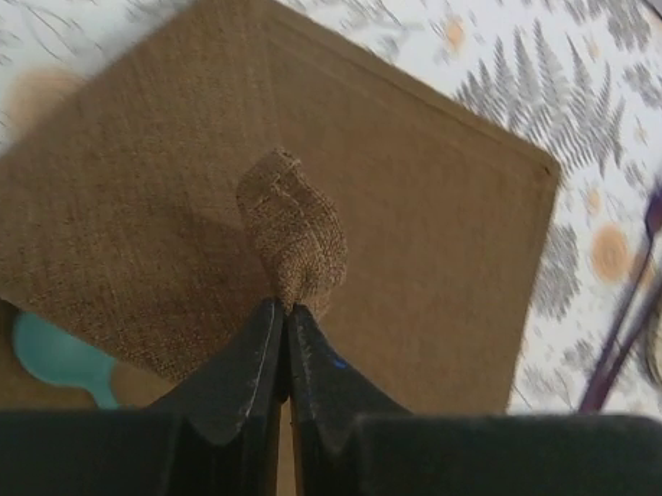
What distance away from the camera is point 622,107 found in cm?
40.7

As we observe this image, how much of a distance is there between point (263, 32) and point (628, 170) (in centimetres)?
28.7

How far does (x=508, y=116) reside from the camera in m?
0.350

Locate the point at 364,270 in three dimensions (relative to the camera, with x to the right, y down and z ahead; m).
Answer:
(0.017, 0.012, 0.295)

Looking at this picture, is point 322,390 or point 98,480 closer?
point 98,480

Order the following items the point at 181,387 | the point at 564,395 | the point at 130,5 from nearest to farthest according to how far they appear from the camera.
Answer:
the point at 181,387 → the point at 130,5 → the point at 564,395

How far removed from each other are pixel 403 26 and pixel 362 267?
13.2 cm

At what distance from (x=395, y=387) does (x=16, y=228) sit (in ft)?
0.674

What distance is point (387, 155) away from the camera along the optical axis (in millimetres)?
301

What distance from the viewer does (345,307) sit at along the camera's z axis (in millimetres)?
289

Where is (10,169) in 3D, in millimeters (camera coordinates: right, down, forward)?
(-117, -29, 199)

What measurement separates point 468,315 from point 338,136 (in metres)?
0.130

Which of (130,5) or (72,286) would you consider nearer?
(72,286)

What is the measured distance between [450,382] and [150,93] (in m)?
0.225

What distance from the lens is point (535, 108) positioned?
36.2 cm

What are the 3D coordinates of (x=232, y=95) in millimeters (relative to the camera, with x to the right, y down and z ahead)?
(-39, -60, 221)

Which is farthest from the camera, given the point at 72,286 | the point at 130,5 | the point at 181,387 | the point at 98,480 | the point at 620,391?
the point at 620,391

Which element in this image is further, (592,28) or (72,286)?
(592,28)

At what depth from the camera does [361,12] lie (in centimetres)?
29.2

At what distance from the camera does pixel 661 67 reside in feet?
1.411

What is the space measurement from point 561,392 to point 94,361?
0.299m

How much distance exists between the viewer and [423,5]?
1.029ft

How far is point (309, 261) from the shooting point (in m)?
0.144
